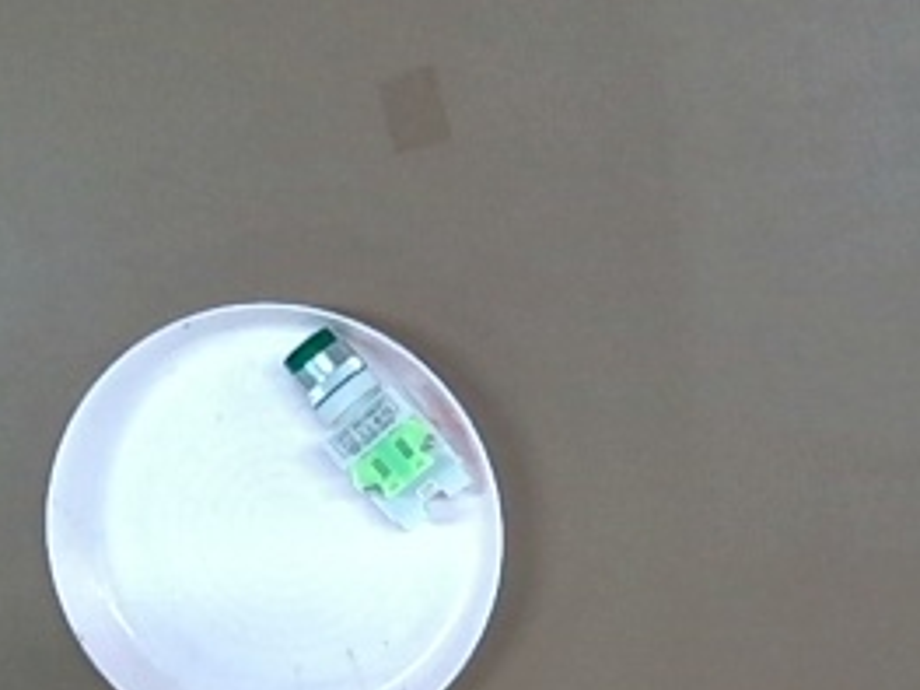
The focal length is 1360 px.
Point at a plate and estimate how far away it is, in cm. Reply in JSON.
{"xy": [243, 597], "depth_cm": 56.4}
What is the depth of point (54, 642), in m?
0.573
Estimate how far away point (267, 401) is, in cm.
55.1
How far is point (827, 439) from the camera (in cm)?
54.6
